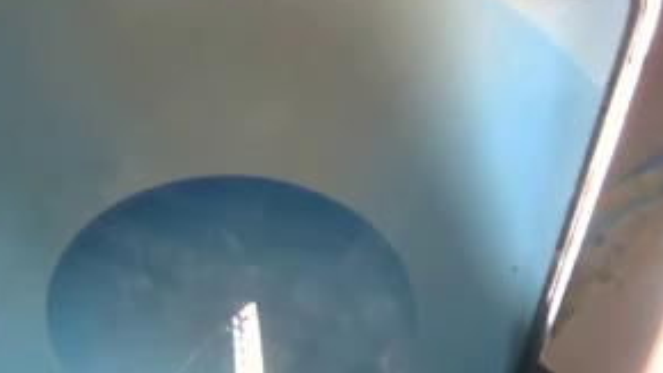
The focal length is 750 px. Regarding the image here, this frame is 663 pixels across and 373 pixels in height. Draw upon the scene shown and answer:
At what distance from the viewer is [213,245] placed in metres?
0.079

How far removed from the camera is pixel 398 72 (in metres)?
0.071

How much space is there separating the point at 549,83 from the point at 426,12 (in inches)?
0.56

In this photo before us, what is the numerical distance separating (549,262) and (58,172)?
0.173 feet

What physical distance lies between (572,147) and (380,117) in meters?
0.020

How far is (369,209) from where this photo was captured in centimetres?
7.9

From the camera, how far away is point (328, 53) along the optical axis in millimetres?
69

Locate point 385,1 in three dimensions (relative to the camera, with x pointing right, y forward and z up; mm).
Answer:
(5, 68, 17)

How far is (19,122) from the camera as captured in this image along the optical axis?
6.9 centimetres

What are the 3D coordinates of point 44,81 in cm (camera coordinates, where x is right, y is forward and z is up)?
(-2.7, 6.7, 1.0)

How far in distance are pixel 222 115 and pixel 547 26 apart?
3.1 cm

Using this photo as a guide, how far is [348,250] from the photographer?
0.266 feet

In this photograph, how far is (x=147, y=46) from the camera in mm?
67

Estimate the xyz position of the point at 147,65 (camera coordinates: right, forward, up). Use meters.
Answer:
(-0.017, 0.068, 0.011)

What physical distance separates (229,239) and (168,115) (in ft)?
0.051

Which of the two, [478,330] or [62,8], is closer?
[62,8]

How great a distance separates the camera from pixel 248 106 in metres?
0.071

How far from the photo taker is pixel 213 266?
8.0 cm

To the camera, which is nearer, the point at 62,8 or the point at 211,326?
the point at 62,8
